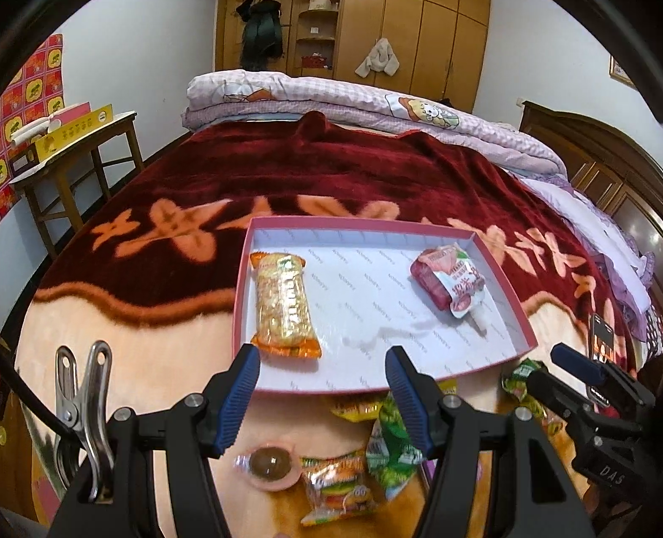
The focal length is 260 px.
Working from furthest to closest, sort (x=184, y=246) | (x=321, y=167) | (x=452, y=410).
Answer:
(x=321, y=167), (x=184, y=246), (x=452, y=410)

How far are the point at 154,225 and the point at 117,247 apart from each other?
0.201ft

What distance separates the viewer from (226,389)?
0.253 ft

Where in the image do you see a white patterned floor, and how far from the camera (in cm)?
(367, 297), 24.2 cm

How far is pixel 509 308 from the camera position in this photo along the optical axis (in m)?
0.24

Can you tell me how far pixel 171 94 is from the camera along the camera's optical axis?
1580 millimetres

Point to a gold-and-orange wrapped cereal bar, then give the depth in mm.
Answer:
[285, 305], 198 mm

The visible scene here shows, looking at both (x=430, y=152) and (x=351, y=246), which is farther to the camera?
(x=430, y=152)

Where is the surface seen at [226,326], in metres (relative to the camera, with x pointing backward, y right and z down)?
(-0.201, -0.088, 0.048)

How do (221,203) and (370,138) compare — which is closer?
(221,203)

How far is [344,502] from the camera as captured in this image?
4.12 inches

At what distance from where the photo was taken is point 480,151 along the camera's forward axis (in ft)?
3.01

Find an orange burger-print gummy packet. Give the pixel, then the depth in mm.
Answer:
[338,497], 107 mm

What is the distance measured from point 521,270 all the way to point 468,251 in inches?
4.44

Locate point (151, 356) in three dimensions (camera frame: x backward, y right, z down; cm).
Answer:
(-17.0, -15.1, 7.2)

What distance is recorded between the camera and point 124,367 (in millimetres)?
156

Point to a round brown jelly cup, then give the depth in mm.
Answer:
(270,463), 120 mm

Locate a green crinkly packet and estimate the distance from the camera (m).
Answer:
(393, 450), 0.126 m

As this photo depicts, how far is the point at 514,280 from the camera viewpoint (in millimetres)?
303

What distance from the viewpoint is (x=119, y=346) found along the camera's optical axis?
168 millimetres

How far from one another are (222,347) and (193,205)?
0.734ft

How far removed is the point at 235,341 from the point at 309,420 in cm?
7.7

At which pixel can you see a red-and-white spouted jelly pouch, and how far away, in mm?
(452,282), 231 mm
